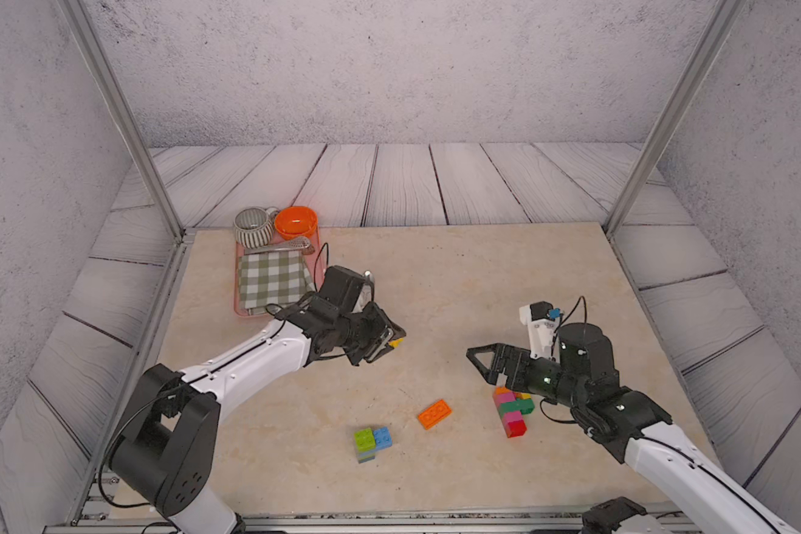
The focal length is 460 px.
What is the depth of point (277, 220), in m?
1.187
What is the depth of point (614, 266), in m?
1.168
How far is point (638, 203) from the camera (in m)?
1.168
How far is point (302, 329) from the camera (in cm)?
62.5
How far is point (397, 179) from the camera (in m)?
1.161
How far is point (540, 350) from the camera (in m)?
0.724
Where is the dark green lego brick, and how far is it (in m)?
(519, 404), 0.891 m
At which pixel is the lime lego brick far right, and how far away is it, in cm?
(364, 438), 80.3 cm
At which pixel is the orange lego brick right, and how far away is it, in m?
(434, 415), 0.902 m
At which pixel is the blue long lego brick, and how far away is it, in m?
(383, 436), 0.825 m
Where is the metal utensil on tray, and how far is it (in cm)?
(301, 245), 113.9 cm
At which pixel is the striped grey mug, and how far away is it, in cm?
(251, 224), 122.7 cm
